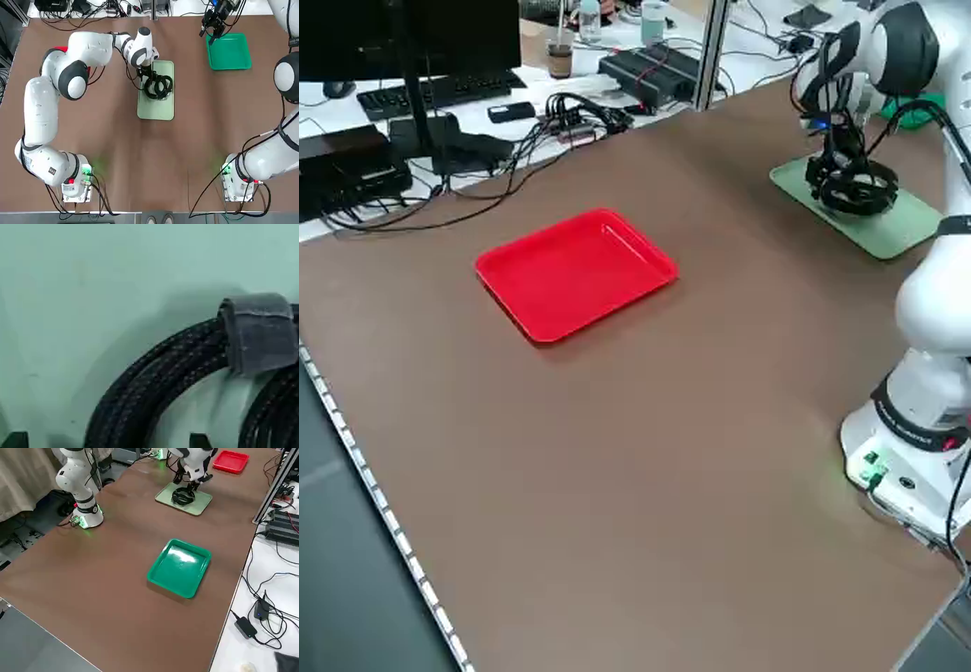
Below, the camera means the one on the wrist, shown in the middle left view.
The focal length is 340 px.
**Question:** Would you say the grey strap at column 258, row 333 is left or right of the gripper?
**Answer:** Right

